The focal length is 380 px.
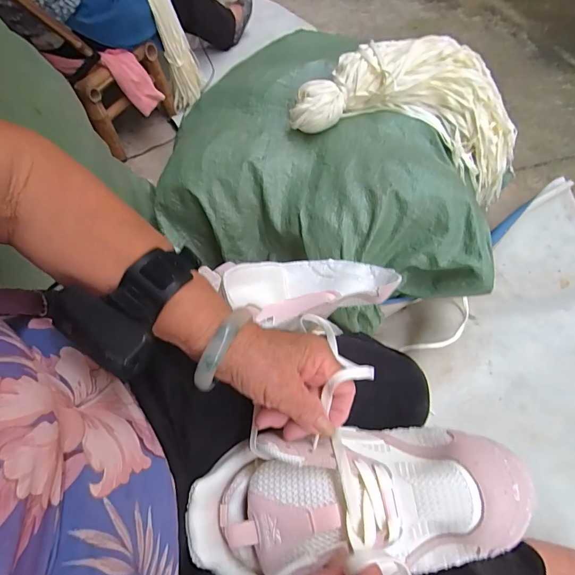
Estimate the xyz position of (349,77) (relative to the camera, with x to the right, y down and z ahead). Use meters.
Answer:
(0.117, -0.397, 0.716)

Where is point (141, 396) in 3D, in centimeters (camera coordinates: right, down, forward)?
(-11.7, 8.8, 30.3)

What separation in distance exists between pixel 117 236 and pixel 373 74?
0.644m

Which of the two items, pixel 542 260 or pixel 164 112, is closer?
pixel 542 260

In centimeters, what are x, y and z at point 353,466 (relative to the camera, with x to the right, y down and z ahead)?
(4.8, 13.2, 27.9)

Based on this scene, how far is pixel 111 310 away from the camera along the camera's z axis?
9.89 inches

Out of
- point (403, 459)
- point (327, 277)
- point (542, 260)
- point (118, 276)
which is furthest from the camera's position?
point (542, 260)

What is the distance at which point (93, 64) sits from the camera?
0.987 m

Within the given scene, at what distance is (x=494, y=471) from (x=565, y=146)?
1.302 metres

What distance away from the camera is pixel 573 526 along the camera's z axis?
0.625 meters

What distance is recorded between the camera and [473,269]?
63.7 centimetres

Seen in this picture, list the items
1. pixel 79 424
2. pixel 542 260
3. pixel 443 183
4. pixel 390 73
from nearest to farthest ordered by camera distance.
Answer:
1. pixel 79 424
2. pixel 443 183
3. pixel 390 73
4. pixel 542 260

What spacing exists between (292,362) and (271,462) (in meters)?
0.098

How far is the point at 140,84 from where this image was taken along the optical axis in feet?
3.547

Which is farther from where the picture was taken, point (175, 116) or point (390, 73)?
point (175, 116)

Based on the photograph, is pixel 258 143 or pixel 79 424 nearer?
pixel 79 424

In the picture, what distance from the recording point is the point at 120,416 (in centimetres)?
27.1

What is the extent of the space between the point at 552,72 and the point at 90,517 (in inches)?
76.78

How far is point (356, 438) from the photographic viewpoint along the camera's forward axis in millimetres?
309

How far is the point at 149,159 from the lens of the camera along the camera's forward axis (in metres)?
1.247

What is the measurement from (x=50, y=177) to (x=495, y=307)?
0.830 meters

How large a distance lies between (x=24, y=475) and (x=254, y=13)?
1949mm

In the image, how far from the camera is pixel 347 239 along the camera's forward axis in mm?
648
